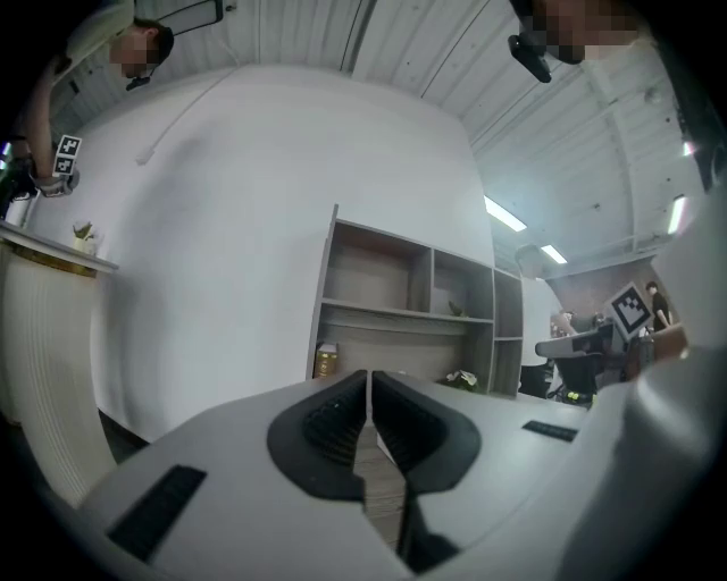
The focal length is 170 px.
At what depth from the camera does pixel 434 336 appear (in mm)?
616

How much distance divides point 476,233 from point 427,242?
36.9cm

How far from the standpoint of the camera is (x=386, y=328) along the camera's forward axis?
0.557 metres

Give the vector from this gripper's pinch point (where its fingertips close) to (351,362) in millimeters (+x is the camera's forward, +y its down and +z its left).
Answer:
(407, 177, 52)

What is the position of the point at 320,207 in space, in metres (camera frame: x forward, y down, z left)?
(0.570, -0.298, 0.160)

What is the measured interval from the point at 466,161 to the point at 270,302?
1.426 meters

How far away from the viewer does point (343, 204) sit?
23.52 inches

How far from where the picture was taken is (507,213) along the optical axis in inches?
67.08

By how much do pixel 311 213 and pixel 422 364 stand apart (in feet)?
2.208

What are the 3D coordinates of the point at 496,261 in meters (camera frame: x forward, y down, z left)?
(3.711, -0.724, -3.336)

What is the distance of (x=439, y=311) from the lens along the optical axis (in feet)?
2.100

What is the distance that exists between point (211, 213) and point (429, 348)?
3.052 feet

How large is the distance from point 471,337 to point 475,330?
0.111ft

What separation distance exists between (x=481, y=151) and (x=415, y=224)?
1782 millimetres

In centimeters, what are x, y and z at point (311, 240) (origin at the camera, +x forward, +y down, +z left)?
(54.4, -16.7, 17.8)

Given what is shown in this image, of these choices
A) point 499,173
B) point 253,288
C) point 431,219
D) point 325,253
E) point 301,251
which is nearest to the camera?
point 325,253

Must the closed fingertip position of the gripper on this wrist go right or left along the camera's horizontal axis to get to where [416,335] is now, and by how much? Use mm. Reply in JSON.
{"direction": "right", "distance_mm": 175}

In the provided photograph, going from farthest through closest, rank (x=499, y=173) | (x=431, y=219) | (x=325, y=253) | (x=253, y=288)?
(x=499, y=173), (x=431, y=219), (x=253, y=288), (x=325, y=253)

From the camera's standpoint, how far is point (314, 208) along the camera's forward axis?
0.562 meters

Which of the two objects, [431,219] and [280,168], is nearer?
[280,168]

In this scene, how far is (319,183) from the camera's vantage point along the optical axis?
0.582 meters

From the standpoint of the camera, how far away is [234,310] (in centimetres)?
44.3

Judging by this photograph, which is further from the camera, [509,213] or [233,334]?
[509,213]

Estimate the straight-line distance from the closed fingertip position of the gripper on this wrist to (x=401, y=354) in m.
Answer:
0.503

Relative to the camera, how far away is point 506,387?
0.610 meters

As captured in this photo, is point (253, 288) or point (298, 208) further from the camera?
point (298, 208)

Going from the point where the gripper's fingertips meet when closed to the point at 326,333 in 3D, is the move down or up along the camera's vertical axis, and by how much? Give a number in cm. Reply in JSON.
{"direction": "down", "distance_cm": 7.9}
